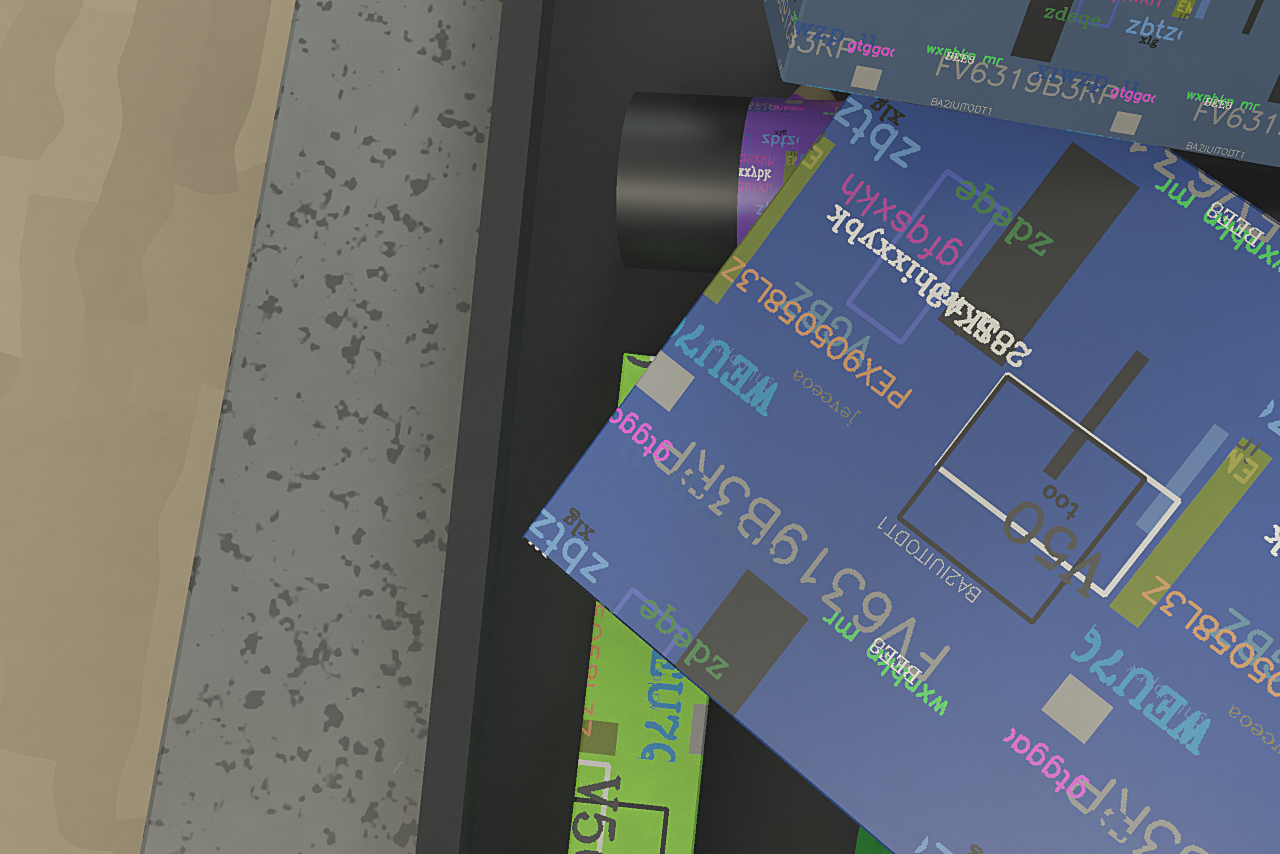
Distance from camera: which is greater, the point at <679, 115> or the point at <1097, 712>? the point at <679, 115>
Could you estimate how far the point at <114, 316> is from the camera in cm? approx. 160.6 centimeters
Is the separation between the point at <994, 227> and the camera under 100 centimeters? Return a boolean. true
